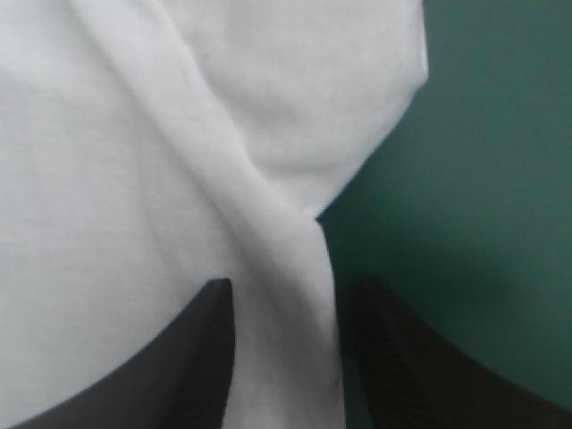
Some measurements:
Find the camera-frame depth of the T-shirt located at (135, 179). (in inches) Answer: Depth: 4.8 in.
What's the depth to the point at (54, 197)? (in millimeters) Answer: Around 126 mm.
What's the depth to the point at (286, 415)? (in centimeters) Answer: 13.0 cm, roughly.
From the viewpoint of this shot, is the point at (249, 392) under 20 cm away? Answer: yes
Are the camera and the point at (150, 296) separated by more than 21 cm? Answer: no
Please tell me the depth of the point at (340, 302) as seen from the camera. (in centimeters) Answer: Roughly 12.3 cm from the viewpoint.
